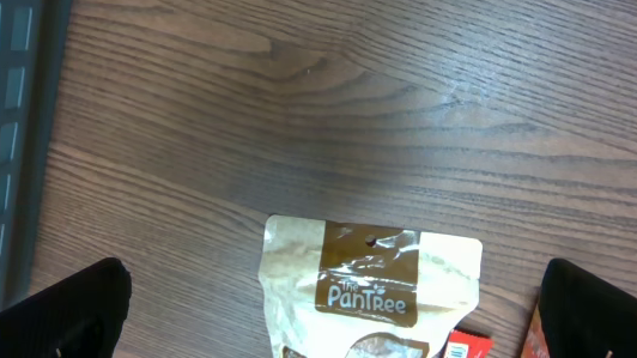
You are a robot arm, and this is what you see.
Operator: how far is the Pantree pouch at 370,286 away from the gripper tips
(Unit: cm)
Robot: 19.0
